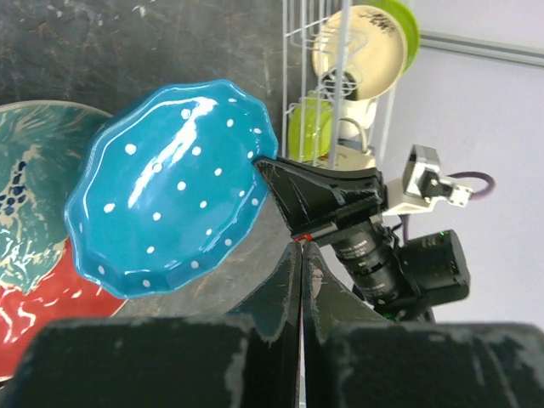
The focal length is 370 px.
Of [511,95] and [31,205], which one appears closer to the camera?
[31,205]

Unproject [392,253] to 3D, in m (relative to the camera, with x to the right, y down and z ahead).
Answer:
(0.128, 0.053, 0.380)

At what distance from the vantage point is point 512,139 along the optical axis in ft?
2.434

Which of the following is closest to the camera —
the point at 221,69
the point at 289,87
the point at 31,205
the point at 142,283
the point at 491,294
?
the point at 31,205

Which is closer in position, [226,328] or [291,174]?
[226,328]

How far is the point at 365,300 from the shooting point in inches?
16.06

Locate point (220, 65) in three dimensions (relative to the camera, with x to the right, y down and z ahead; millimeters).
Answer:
(-58, -158, 427)

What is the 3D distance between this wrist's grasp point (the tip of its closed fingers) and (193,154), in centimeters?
18.6

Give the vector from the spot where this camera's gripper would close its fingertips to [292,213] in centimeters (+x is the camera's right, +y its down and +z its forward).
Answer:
(0.9, -0.9, 22.3)

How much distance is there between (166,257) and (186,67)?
0.194 meters

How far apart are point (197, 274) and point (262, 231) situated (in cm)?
31.4

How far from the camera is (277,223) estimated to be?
0.715 meters

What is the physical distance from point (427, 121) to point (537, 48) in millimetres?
267

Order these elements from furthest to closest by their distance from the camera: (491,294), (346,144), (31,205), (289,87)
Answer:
(491,294)
(346,144)
(289,87)
(31,205)

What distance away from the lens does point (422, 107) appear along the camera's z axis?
2.717ft

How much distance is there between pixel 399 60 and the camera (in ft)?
1.911

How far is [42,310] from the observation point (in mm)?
318

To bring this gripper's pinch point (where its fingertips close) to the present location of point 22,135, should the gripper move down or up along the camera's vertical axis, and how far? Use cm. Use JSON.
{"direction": "up", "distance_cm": 6.5}

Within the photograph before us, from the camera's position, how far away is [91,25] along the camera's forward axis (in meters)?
0.290

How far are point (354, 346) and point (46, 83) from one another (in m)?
0.313

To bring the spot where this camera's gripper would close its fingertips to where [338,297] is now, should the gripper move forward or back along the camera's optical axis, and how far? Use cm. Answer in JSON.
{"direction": "back", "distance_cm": 6.2}

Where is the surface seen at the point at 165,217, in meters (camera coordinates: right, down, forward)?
(-0.088, 0.011, 0.315)

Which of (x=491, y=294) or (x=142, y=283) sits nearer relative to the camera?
(x=142, y=283)

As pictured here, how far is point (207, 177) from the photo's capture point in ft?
1.088

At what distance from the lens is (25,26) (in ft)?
0.836

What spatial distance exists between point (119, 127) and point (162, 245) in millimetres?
122

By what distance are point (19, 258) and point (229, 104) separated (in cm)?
19.6
